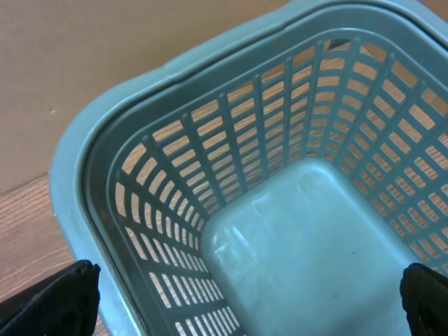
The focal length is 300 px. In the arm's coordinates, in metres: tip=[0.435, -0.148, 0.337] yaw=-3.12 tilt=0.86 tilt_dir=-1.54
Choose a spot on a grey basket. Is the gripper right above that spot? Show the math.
Grey basket: at (288, 224)
Where the gripper would land: (259, 298)
Offset right in the image: about 0.040 m
Offset up in the image: about 0.095 m
Image right, in the arm's axes = (cos(yaw), sin(yaw)) = (cos(-3.12), sin(-3.12)) = (-1.000, -0.022)
Image up, in the arm's axes = (-sin(yaw), cos(yaw)) = (0.022, -1.000)
Move = offset right * image right + offset up * image up = 0.040 * (-1.000, -0.022) + 0.095 * (0.022, -1.000) = (-0.038, -0.096) m
New position = tip + move = (0.435, -0.148) + (-0.038, -0.096) = (0.397, -0.244) m
Distance to move = sqrt((-0.038)^2 + (-0.096)^2) = 0.103 m
Lined up (within 0.02 m)? 0.103 >= 0.02, so no
